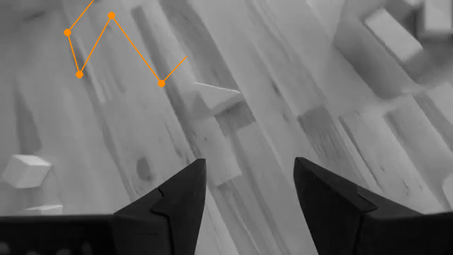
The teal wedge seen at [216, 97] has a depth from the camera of 26.3 cm.
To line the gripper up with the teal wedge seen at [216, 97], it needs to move 2.7 cm to the left.
